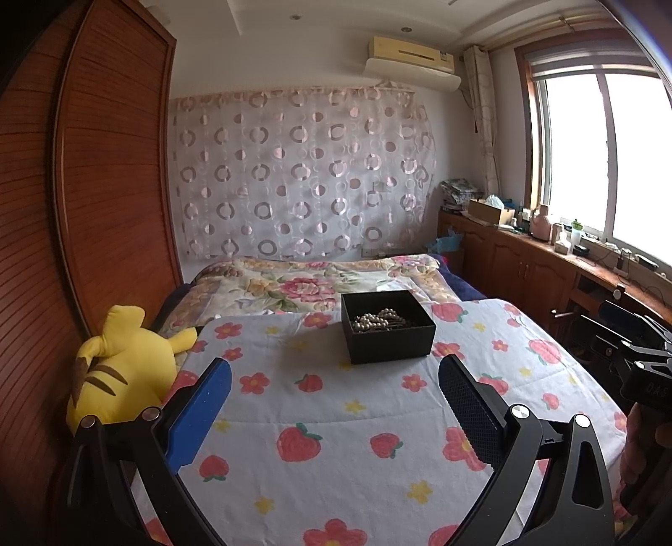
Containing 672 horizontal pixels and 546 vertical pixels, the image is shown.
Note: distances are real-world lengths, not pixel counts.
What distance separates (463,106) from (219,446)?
2897mm

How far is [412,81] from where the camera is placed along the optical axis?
66.78 inches

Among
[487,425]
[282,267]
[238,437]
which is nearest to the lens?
[487,425]

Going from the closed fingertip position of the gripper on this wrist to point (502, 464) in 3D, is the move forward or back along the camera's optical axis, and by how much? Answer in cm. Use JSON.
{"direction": "back", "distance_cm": 8.7}

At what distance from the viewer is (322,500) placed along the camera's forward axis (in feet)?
0.602

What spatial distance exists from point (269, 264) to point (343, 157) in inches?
44.99

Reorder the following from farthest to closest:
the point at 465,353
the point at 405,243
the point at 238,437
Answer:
the point at 405,243 > the point at 465,353 > the point at 238,437

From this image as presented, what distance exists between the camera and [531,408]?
25.2cm

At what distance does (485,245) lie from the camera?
1.681m

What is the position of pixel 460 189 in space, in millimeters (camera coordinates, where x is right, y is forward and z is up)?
(1119, 2015, 862)

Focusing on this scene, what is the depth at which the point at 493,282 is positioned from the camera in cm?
162.6

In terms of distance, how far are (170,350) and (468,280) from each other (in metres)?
2.044

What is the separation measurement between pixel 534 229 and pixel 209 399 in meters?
1.997

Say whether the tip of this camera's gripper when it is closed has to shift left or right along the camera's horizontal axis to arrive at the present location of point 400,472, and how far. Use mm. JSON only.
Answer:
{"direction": "right", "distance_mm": 67}

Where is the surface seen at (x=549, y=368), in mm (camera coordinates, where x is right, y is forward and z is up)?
(367, 313, -141)

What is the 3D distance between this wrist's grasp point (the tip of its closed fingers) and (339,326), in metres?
0.337

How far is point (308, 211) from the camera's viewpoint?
82.63 inches

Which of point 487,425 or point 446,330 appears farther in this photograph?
point 446,330

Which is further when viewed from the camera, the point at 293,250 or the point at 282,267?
the point at 293,250

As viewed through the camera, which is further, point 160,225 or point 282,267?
point 282,267

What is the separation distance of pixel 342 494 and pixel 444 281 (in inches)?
48.75

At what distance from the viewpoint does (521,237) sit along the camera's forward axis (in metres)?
1.365

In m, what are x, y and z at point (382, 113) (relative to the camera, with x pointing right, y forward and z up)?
(0.401, 1.824, 1.471)

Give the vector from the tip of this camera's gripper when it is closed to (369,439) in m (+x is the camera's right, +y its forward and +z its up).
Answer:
(0.038, 0.121, -0.138)

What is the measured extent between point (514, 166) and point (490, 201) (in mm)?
491

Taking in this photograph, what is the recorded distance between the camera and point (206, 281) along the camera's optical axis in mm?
1223

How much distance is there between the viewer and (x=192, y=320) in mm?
870
